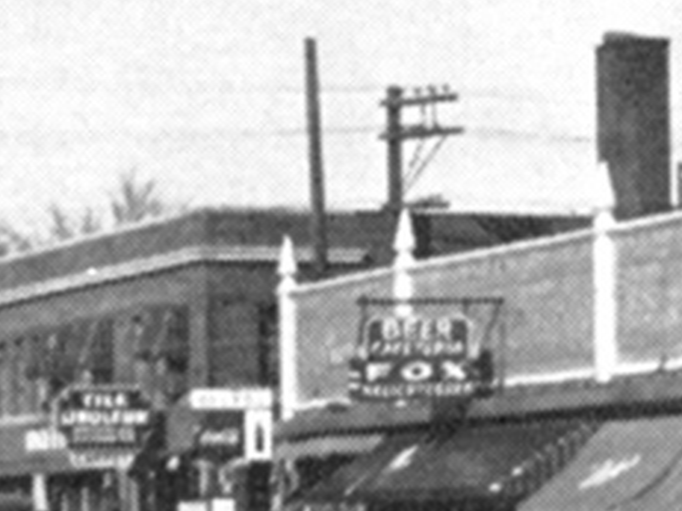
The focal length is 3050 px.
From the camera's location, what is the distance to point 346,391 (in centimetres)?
4817

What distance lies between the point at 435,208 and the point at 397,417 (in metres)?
18.8

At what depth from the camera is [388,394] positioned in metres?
43.8

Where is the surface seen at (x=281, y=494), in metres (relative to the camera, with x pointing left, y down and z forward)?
(1.00, 4.07, 51.92)

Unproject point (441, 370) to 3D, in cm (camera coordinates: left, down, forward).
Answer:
(-144, 166, 4391)

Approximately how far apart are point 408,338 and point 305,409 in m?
7.38

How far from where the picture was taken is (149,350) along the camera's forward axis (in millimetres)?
60883

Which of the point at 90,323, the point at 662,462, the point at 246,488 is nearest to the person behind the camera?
the point at 662,462

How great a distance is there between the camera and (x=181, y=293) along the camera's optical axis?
60.6 m

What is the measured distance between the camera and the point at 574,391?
41.8 metres

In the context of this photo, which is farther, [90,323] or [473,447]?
[90,323]

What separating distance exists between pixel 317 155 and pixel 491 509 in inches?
378

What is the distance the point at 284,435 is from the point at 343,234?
11840 millimetres

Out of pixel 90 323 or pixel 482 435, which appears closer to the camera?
pixel 482 435

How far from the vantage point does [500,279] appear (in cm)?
4485

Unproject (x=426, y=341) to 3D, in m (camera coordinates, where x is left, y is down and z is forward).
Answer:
(-1.23, 1.23, 43.93)

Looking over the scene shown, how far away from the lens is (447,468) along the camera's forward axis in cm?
4399

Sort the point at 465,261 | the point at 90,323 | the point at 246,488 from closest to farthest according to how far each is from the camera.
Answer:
the point at 465,261, the point at 246,488, the point at 90,323

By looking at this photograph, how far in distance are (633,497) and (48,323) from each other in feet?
95.7

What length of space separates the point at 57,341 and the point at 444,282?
2083 cm

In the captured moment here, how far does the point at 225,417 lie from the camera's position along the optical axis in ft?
172

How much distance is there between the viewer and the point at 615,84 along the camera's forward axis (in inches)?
1924

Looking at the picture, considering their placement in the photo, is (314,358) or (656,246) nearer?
(656,246)
